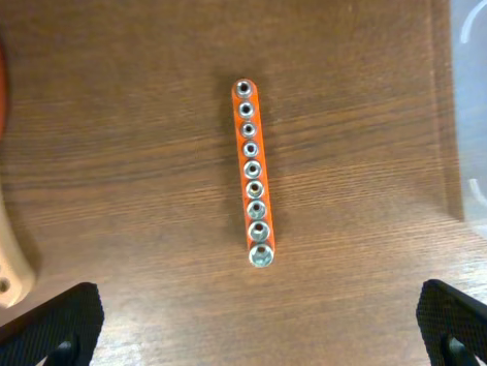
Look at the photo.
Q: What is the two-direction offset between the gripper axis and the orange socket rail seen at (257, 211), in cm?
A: It's 0.2 centimetres to the left and 4.2 centimetres down in the gripper's frame.
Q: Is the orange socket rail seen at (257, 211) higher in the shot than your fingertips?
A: Yes.
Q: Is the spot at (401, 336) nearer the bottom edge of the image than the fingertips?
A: Yes.
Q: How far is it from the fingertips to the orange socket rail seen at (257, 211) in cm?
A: My estimate: 12.4 centimetres.
